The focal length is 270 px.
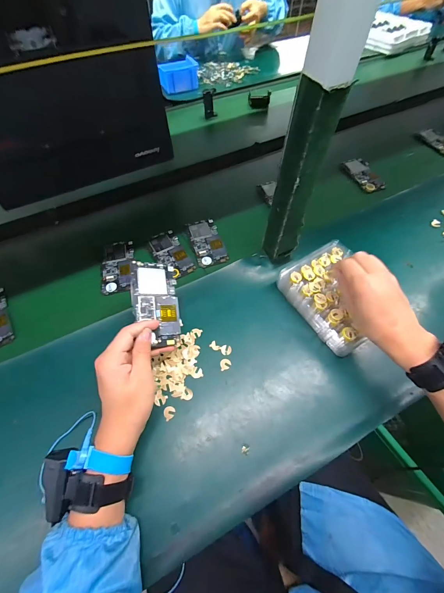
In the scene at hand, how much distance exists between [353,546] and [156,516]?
338 mm

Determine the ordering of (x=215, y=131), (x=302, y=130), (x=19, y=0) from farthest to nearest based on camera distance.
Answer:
(x=215, y=131) > (x=19, y=0) > (x=302, y=130)

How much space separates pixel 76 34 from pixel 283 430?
26.83 inches

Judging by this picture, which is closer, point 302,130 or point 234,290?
point 302,130

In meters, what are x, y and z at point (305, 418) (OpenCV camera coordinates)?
(0.125, 0.182, 0.411)

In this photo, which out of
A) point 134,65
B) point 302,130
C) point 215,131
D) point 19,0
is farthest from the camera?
point 215,131

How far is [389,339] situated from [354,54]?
32.1 centimetres

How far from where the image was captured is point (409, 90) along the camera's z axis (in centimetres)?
122.0

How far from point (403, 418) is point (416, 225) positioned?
65.3cm

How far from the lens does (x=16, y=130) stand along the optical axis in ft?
1.465

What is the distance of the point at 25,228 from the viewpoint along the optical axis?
2.040ft

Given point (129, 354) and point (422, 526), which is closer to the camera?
point (129, 354)

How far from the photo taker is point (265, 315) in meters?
0.496

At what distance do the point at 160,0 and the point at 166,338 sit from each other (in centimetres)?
132.1

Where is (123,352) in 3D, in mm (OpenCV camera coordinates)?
(-120, 67, 333)

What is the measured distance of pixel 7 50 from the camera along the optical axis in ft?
1.310

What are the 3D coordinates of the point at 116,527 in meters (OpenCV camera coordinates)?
(-0.117, 0.256, 0.304)

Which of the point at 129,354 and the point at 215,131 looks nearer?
the point at 129,354

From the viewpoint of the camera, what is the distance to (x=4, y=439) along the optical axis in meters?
0.390

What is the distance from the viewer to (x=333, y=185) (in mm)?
693

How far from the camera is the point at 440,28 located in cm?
147.0

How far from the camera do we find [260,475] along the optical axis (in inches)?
14.68

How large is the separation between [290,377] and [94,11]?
645 mm
